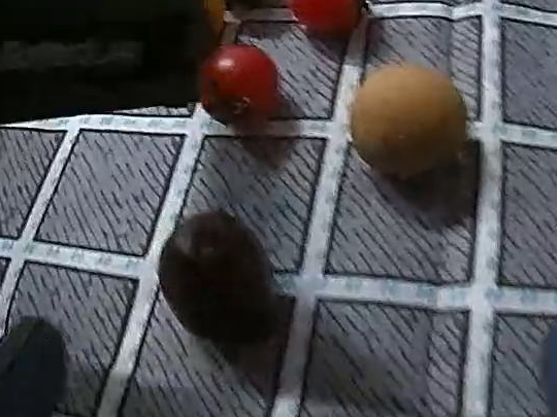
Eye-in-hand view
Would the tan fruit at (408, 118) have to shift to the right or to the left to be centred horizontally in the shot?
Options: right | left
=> left
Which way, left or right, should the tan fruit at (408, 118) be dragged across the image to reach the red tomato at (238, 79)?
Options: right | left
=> left
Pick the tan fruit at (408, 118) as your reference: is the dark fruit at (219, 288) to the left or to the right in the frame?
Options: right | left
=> left
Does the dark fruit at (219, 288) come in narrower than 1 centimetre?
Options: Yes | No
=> No
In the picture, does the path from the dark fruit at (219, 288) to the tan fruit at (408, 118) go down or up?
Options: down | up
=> up
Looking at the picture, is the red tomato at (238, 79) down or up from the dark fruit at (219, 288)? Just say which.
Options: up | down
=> up
